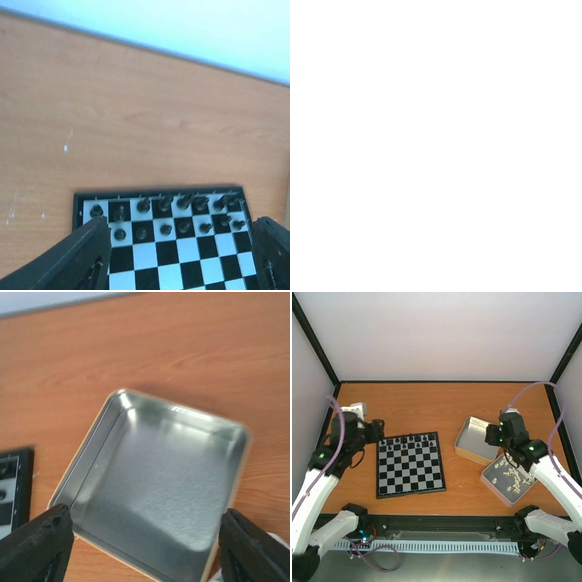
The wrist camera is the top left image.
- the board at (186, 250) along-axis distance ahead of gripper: 174 millimeters
